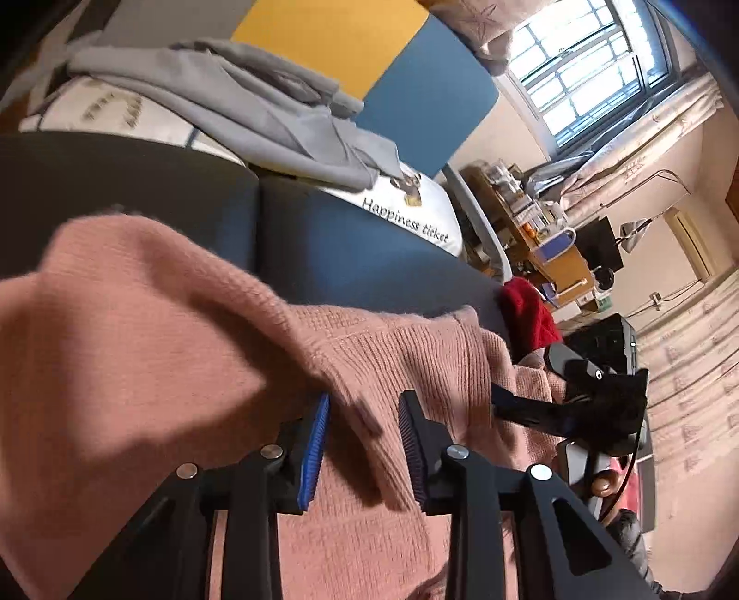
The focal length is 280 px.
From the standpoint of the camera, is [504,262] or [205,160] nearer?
[205,160]

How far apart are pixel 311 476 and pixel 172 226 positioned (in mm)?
166

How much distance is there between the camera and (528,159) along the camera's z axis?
1112 millimetres

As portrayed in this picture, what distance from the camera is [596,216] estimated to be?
1.527m

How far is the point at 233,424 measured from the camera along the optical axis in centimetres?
11.6

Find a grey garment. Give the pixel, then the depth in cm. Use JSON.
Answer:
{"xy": [240, 106], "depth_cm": 34.3}

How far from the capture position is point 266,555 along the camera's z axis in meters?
0.042

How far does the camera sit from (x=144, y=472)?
0.275ft

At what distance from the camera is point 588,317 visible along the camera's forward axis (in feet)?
7.056

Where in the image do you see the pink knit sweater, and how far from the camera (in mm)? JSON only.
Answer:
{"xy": [153, 323], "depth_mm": 110}

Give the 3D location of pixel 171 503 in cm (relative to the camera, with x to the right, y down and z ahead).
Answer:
(-5.2, 4.9, 5.2)

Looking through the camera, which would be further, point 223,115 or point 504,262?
point 504,262

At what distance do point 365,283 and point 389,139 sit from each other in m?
0.649

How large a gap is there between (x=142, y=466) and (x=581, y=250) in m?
2.805

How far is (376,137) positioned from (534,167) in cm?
115.7

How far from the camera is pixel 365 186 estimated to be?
49.1 cm

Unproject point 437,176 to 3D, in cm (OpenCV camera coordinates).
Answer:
(24.7, -49.0, 84.7)

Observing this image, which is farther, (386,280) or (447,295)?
(447,295)

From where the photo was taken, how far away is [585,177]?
1032 mm
